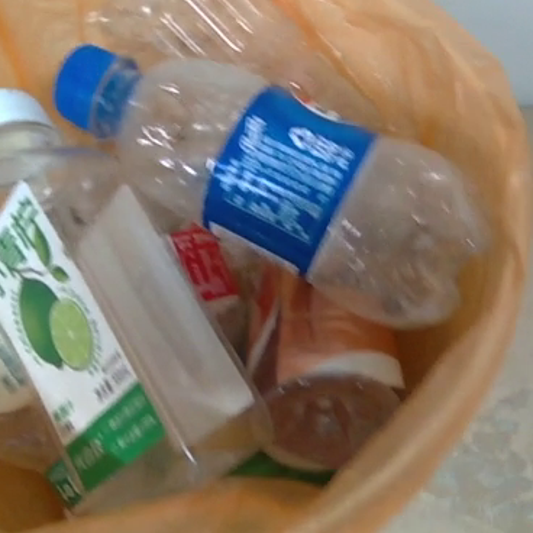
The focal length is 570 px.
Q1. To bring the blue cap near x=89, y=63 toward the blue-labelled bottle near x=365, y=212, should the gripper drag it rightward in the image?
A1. yes

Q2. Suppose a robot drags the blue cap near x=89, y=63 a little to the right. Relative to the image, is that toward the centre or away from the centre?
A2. toward the centre

